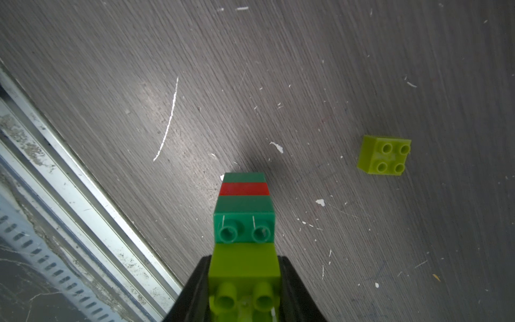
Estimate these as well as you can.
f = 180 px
Going sideways, which direction moves the gripper away from the matte grey wood grain: right or left?
Right
From the camera's perspective, does the green brick at column 383, row 154 sit right or left of the hand?
Right
Would going 5.7 cm forward take the gripper's fingertips beyond the matte grey wood grain? (yes/no)
No
Should the matte grey wood grain go down or up in the frame in order to reach the green brick at column 383, row 154?
Down
